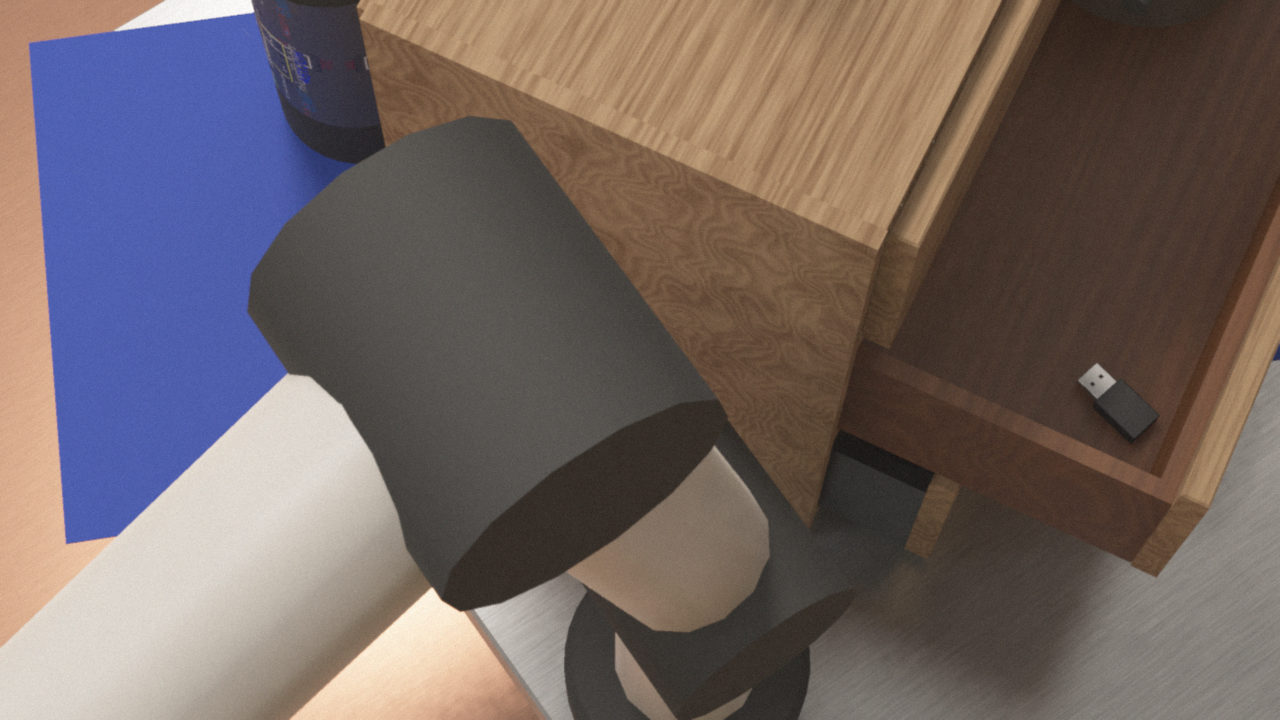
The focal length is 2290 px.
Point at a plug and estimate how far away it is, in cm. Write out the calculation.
Position in the image: (1118, 403)
Edges: (1086, 372), (1144, 430)
Size in the image = sqrt((1144 - 1086)**2 + (430 - 372)**2) = 82 px
Real size ~ 3.5 cm
Distance = focal length * real size / size in the image = 2290 * 3.5 / 82 = 97.7 cm
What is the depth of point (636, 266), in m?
0.899
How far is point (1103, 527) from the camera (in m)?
0.949
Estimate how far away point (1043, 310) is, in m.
1.009
